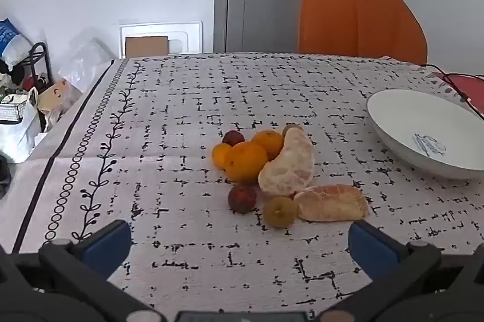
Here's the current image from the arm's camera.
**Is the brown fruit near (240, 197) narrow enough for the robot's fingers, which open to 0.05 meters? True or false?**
true

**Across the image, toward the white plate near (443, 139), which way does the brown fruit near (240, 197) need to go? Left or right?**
right

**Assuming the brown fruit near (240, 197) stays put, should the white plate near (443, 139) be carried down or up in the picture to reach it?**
down

